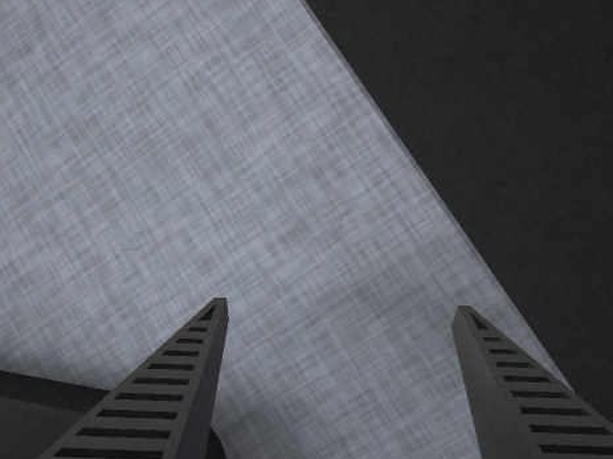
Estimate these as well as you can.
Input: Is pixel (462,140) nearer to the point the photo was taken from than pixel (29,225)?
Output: no
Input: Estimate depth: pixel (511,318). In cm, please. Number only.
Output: 13.8
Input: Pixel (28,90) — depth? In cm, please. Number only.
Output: 16.1
